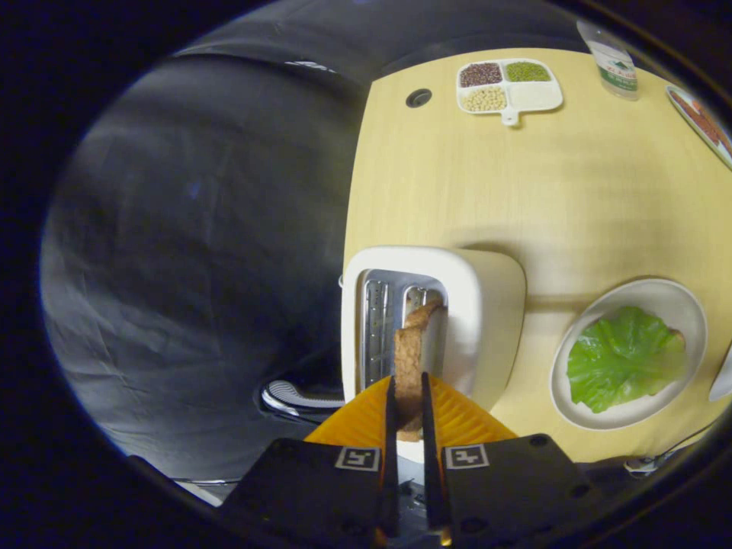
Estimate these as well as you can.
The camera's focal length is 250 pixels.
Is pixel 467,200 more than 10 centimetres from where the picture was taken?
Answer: yes
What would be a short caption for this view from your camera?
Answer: Gripper holding bread at a white toaster
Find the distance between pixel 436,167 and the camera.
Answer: Close to 32.9 centimetres.
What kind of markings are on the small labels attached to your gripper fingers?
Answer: Black-and-white square marker patterns
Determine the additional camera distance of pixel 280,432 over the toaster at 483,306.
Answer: Estimated 67.8 centimetres.
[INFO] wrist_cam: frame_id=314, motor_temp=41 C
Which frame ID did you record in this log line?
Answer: The recorded frame ID is 314.
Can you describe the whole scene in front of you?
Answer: My gripper is holding a piece of bread at a white toaster on a light wooden table. Nearby are a plate with a green lettuce leaf and a white divided tray with beans in it. A clear bottle and another plate of food sit toward the far right, and dark sheeting covers the area to the left.
